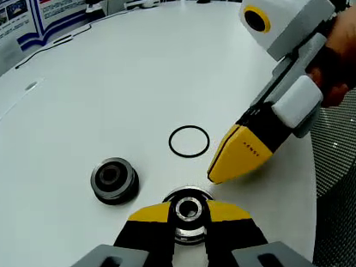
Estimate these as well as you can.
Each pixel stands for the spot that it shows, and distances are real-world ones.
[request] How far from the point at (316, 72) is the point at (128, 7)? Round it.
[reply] 154 centimeters
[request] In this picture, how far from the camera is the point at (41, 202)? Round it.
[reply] 15 centimeters
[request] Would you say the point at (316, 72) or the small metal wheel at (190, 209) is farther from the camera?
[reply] The small metal wheel at (190, 209)
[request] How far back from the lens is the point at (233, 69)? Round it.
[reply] 30 centimeters
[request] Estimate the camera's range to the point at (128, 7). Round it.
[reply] 118 centimeters
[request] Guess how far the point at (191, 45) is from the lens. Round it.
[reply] 40 centimeters
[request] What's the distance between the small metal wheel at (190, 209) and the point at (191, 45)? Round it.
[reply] 38 centimeters
